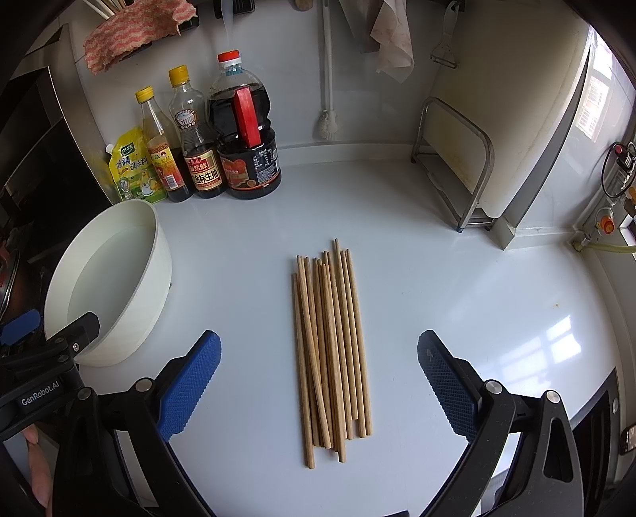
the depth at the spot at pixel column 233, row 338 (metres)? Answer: 0.274 metres
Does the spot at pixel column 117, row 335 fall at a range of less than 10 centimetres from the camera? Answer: no
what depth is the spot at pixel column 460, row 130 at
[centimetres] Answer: 28.7 centimetres
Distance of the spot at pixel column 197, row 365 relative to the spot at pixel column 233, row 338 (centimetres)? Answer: 20.1 centimetres
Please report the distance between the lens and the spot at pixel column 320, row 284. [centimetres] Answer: 30.8 centimetres
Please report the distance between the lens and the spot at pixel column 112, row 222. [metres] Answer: 0.333 metres
